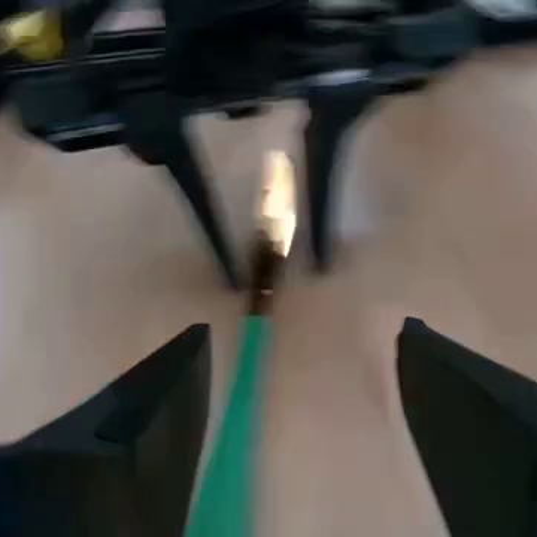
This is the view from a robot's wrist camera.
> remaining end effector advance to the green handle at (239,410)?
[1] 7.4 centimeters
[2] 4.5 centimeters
2
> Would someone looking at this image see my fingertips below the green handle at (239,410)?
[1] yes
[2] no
2
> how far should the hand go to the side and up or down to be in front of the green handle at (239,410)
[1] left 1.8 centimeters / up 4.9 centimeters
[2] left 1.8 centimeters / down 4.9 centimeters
2
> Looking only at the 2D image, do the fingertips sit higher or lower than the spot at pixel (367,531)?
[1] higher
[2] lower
1
